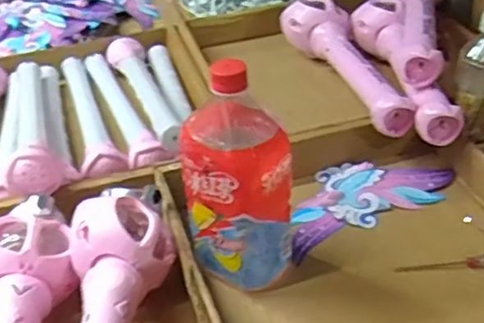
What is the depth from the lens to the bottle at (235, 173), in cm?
53.8
